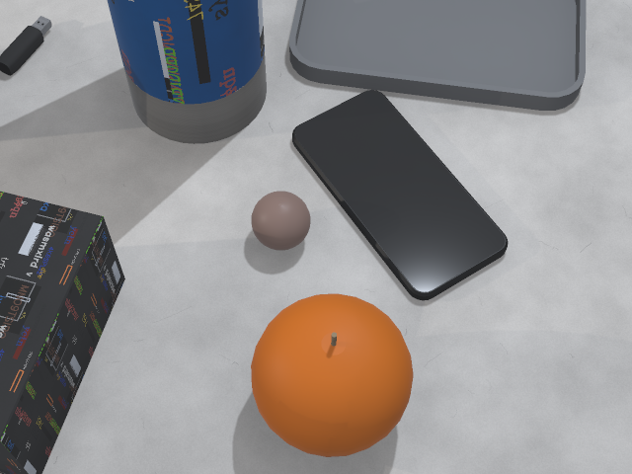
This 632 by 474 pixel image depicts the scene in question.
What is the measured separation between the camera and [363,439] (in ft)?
1.492

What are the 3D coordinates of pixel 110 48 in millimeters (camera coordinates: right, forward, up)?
(-138, 638, 126)

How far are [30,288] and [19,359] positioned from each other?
0.124 ft

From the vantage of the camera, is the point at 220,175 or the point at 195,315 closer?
the point at 195,315

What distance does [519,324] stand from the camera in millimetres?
537

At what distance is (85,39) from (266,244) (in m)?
0.211

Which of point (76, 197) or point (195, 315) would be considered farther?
point (76, 197)

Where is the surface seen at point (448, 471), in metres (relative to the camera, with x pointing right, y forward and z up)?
(0.069, 0.494, -0.122)

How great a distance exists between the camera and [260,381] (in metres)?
0.460

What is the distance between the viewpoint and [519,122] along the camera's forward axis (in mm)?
609

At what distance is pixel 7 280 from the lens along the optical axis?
18.45 inches

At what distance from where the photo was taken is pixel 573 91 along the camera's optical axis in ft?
1.984

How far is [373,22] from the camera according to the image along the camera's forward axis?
648 millimetres

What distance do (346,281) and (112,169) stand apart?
0.164 m

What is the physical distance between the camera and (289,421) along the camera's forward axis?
1.475 feet

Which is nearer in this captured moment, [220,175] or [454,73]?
[220,175]

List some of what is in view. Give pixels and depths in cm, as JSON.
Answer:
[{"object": "ball", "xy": [280, 220], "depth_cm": 53.3}]

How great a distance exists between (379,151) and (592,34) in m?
0.183
